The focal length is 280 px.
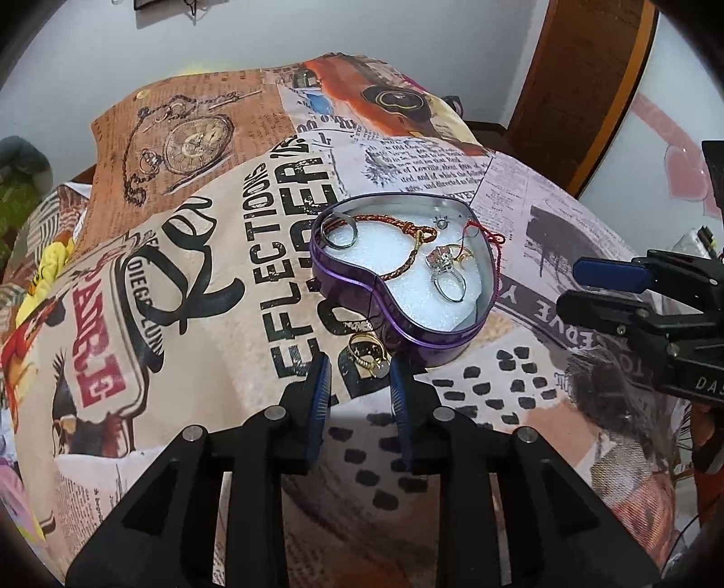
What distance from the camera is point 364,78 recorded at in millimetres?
515

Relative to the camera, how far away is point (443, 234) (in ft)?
0.513

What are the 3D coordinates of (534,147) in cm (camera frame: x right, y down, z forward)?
(122.7, -102.9, 151.7)

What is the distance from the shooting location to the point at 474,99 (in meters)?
1.474

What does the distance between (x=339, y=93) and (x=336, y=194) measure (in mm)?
468

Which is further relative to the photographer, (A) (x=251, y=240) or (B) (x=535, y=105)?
(B) (x=535, y=105)

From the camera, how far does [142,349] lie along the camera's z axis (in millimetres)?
135

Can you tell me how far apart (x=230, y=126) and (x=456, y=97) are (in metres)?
1.437

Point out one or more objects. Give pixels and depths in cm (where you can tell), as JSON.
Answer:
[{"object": "small stud", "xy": [440, 223], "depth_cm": 16.1}, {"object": "braided bracelet", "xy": [403, 267]}, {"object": "purple heart-shaped tin", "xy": [421, 337], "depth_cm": 11.6}, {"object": "dark ring", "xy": [342, 235]}, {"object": "silver ring", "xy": [450, 283]}, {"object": "gold ring", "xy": [368, 355]}]

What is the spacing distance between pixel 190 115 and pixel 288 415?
529 mm

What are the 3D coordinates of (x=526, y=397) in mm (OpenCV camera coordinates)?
(86, 56, 120)

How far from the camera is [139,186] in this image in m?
0.304

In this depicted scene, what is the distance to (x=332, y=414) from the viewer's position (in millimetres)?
109

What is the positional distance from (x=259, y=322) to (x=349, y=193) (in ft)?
0.411

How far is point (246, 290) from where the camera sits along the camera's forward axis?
14.2 cm

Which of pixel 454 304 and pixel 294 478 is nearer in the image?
pixel 294 478

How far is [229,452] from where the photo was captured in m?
0.063

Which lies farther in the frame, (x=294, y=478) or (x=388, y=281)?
(x=388, y=281)
